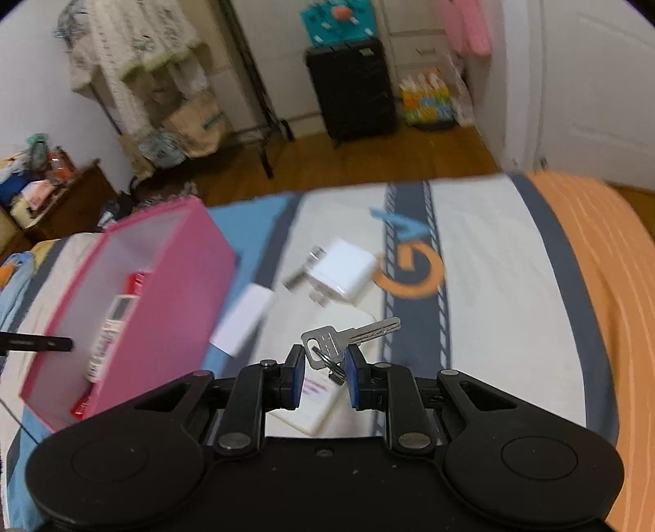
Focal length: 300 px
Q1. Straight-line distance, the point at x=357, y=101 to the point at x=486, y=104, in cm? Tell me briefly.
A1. The 3D distance between the point at x=357, y=101 and the point at x=486, y=104 comes to 59.2 centimetres.

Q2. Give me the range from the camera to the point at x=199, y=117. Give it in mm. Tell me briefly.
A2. The estimated depth of the point at x=199, y=117 from the camera is 1282 millimetres.

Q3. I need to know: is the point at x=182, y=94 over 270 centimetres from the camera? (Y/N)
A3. N

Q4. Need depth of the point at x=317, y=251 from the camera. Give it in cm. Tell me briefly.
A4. The distance from the camera to the point at x=317, y=251 is 35.0 centimetres.

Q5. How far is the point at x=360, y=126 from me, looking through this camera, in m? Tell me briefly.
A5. Seen from the camera, the point at x=360, y=126 lies at a depth of 1.330 metres.

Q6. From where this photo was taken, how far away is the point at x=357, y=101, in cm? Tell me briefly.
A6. The point at x=357, y=101 is at a depth of 122.7 centimetres.

